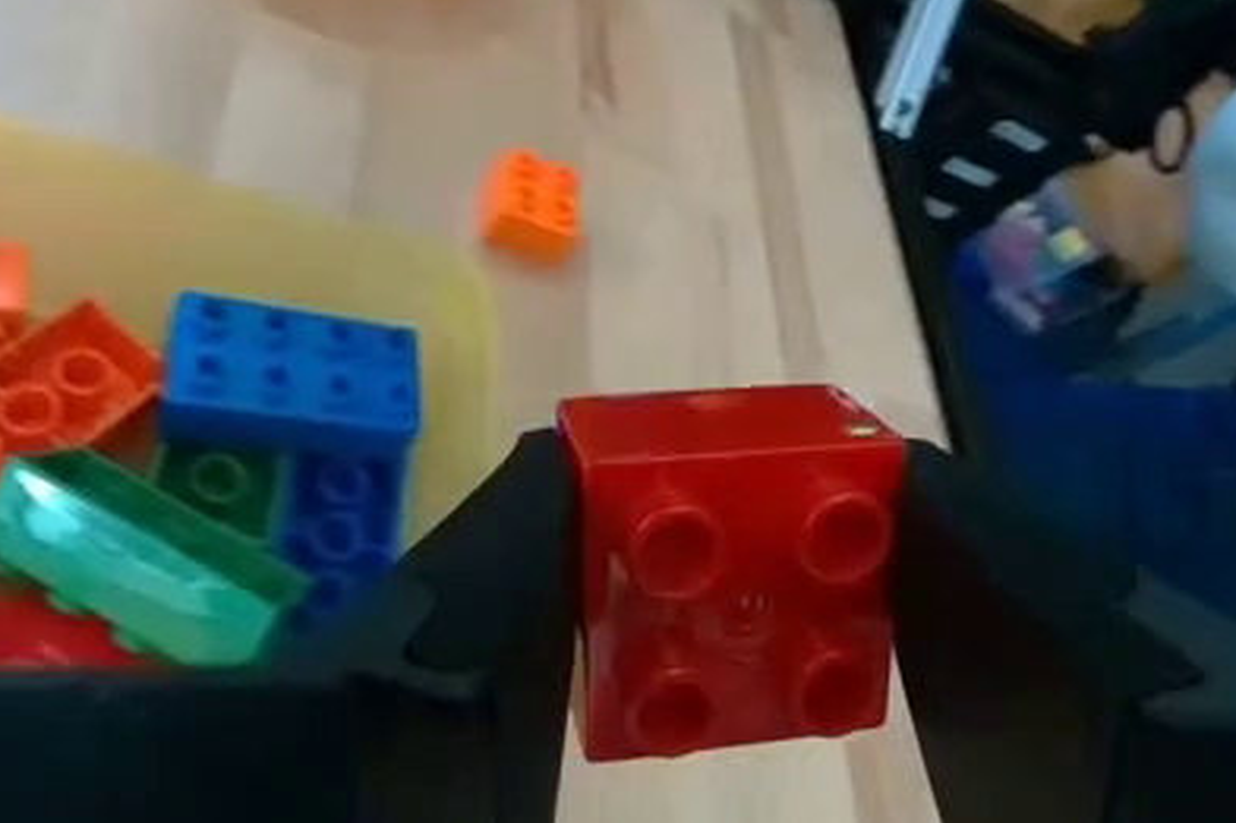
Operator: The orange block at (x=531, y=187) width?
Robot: 35 millimeters
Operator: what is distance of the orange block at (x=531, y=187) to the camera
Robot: 377 millimeters
